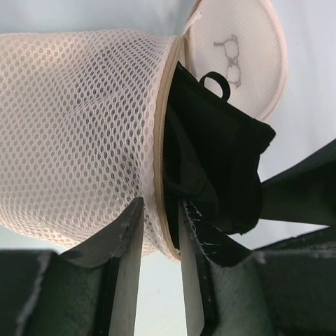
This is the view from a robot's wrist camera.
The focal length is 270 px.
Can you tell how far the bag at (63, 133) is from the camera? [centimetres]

16.9 centimetres

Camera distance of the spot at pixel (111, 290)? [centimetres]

6.1 centimetres

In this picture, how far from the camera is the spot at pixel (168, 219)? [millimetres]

151 millimetres

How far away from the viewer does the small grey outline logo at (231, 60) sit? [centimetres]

29.6 centimetres

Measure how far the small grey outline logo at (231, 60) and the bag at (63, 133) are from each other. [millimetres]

207 millimetres

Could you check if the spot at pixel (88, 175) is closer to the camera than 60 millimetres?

Nope

